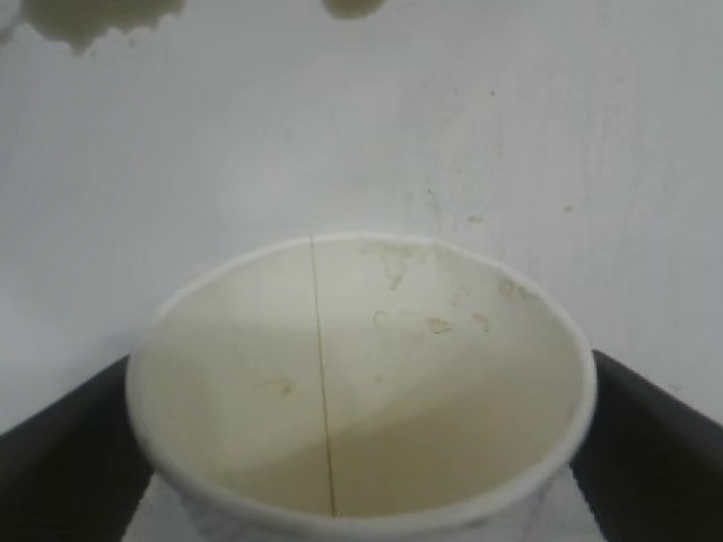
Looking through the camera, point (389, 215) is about 161 millimetres away.
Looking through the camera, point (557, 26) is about 141 millimetres away.
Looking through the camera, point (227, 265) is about 165 millimetres away.
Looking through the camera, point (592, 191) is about 155 millimetres away.
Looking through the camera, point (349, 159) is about 155 millimetres away.
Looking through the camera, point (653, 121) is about 148 millimetres away.
